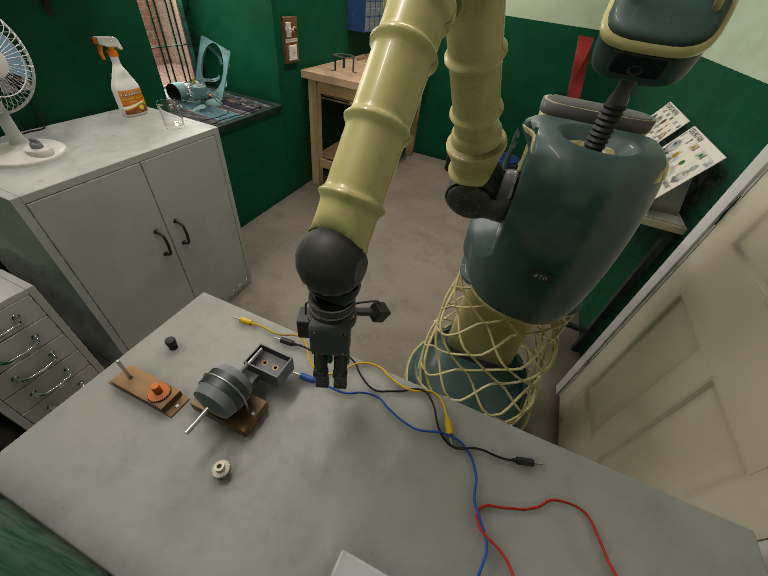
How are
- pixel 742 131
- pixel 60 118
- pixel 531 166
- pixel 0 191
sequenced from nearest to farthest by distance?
pixel 531 166 < pixel 0 191 < pixel 742 131 < pixel 60 118

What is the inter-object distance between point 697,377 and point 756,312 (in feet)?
0.66

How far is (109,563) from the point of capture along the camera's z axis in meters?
0.43

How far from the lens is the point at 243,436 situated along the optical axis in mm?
566

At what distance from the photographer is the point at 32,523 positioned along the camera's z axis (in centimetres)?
44.3

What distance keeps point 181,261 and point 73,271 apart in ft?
1.34

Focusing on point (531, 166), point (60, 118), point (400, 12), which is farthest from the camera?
point (60, 118)

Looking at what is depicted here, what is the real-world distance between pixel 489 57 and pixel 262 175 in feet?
7.27

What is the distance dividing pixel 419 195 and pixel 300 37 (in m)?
1.48

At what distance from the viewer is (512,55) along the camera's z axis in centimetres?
293.9

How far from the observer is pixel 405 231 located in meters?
2.60

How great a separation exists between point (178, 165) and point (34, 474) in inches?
44.90

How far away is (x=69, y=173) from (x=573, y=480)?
4.992 feet

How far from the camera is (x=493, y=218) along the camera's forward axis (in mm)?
845

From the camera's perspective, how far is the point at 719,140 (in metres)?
1.31

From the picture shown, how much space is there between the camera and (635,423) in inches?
39.64

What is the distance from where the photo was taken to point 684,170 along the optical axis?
1.26 metres

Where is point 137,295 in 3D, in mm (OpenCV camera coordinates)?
(-989, 30, 1329)

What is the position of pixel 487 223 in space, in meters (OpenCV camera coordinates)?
(0.322, -0.200, 1.029)

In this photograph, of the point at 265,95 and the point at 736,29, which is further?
the point at 265,95

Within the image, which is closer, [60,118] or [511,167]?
[60,118]

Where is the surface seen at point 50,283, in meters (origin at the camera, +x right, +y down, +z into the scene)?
(-1.181, -0.016, 1.172)

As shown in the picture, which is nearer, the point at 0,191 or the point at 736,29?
the point at 0,191
